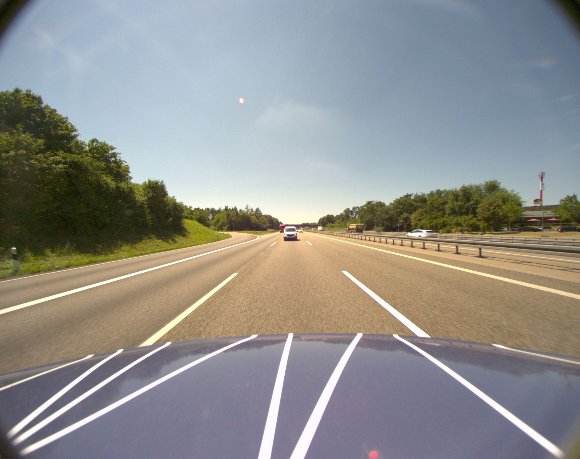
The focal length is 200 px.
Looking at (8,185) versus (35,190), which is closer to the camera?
(8,185)

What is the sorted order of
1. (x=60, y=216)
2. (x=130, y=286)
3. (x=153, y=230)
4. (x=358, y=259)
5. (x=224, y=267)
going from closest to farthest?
(x=130, y=286) < (x=224, y=267) < (x=358, y=259) < (x=60, y=216) < (x=153, y=230)

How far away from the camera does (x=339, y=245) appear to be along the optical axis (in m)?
18.1

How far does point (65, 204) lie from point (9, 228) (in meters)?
3.21

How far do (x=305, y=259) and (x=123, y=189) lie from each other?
61.4ft

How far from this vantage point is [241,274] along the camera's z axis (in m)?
7.66

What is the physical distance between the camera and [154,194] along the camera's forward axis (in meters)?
24.1

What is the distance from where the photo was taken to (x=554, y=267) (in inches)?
308

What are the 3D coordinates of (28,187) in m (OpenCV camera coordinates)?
(-15.41, -2.59, 11.95)

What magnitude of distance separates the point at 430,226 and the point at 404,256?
64.6m

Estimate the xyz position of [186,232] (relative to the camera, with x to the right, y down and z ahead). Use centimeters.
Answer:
(-1619, 9, 3166)

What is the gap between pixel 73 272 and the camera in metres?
8.83

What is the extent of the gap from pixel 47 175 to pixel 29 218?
10.8 ft

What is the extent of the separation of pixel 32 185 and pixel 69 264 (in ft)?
25.7

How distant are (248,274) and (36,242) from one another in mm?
13717

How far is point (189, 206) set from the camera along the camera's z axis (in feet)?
244

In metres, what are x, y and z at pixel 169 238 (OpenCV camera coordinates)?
(-14.39, 0.80, 24.04)

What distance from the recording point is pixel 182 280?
274 inches

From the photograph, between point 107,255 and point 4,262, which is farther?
point 107,255

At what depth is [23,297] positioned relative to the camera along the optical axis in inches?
217

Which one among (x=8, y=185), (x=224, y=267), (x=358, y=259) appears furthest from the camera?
(x=8, y=185)

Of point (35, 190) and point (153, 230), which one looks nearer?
point (35, 190)

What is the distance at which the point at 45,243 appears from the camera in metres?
12.2
